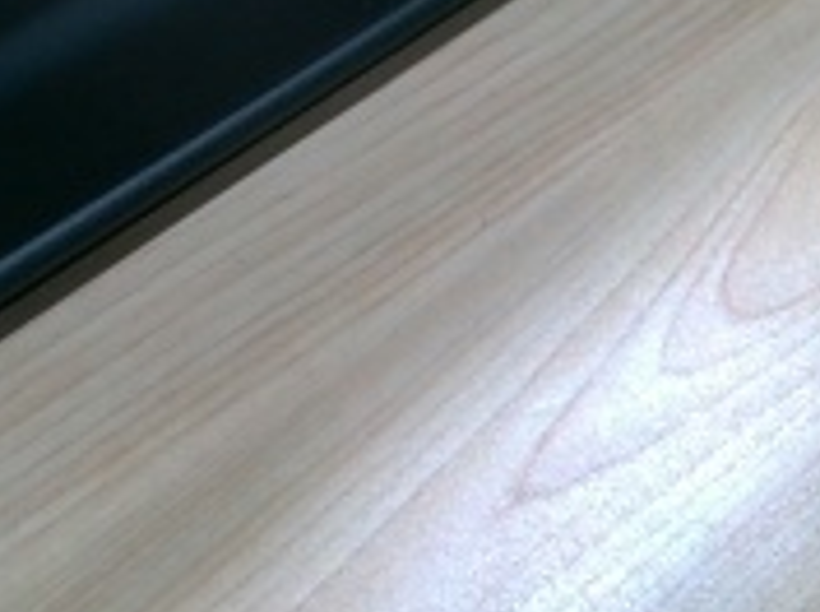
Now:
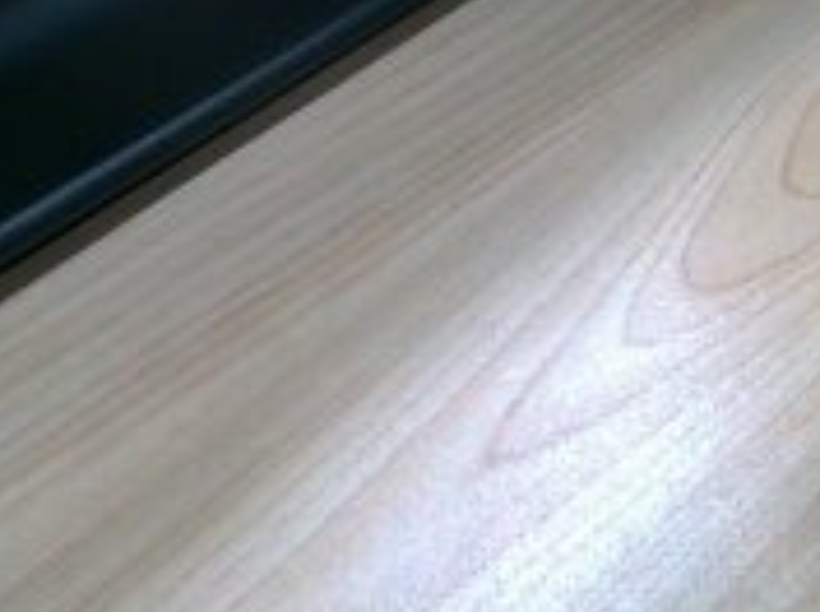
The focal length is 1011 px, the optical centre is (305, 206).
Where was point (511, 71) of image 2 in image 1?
[546, 81]
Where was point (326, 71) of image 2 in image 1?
[355, 83]
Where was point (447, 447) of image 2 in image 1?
[475, 481]
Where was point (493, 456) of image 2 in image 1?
[523, 492]
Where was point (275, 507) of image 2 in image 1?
[297, 543]
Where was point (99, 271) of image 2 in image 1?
[123, 291]
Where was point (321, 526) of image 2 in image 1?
[344, 563]
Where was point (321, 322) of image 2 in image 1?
[347, 346]
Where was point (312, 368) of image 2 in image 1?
[337, 395]
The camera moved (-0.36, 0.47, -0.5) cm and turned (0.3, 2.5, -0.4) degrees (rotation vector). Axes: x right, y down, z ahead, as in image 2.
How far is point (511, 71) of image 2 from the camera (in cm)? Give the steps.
In image 1: (546, 81)
Lens distortion: small
Corrected for the turn = (546, 81) rotated by (-0.3, -2.5, 0.4) degrees = (501, 89)
Shift in y = 89 − 71 = 18 px
Pixels from centre = 89 − 206 = -117 px
Depth = (focal length × move down − pixels from centre × move ahead) / shift = (1011 × 0.47 − (-117) × (-0.5)) / 18 = (475.17 − 58.5) / 18 = 416.67 / 18 = 23.1 cm
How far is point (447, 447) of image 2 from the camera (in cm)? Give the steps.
In image 1: (475, 481)
Lens distortion: small
Corrected for the turn = (475, 481) rotated by (-0.3, -2.5, 0.4) degrees = (428, 486)
Shift in y = 486 − 447 = 39 px
Pixels from centre = 486 − 206 = 280 px
Depth = (focal length × move down − pixels from centre × move ahead) / shift = (1011 × 0.47 − 280 × (-0.5)) / 39 = (475.17 − (-140)) / 39 = 615.17 / 39 = 15.8 cm
